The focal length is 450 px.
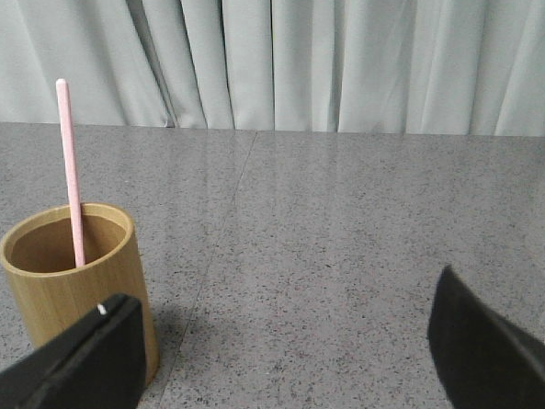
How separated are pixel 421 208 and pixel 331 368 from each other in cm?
27.5

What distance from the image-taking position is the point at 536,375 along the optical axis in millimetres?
73

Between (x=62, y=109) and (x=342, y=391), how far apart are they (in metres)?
0.289

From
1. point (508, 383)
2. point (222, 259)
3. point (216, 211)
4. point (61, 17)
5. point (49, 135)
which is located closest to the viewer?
point (508, 383)

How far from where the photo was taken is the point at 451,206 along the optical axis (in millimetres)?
566

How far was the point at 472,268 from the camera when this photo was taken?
46.2cm

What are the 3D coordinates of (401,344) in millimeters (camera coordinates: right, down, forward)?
(108, 117, 382)

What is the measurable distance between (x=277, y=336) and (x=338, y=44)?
1.621 ft

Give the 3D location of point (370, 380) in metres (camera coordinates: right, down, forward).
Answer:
(0.076, 0.135, 0.351)

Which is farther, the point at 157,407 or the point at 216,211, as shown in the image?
the point at 216,211

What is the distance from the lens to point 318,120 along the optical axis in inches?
30.55

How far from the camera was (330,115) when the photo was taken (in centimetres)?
76.9

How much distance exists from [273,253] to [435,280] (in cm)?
16.6

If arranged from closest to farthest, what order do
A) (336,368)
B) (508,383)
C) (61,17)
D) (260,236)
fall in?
(508,383)
(336,368)
(260,236)
(61,17)

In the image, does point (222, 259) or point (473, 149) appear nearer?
point (222, 259)

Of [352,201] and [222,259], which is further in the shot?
[352,201]

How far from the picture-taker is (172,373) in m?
0.360

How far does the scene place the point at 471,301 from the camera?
10.1 cm

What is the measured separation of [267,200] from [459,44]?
378 millimetres

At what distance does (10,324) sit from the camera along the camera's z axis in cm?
40.4

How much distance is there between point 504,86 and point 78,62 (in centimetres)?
69.0

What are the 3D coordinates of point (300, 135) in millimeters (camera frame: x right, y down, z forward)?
(48, -117, 763)

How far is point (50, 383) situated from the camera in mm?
76
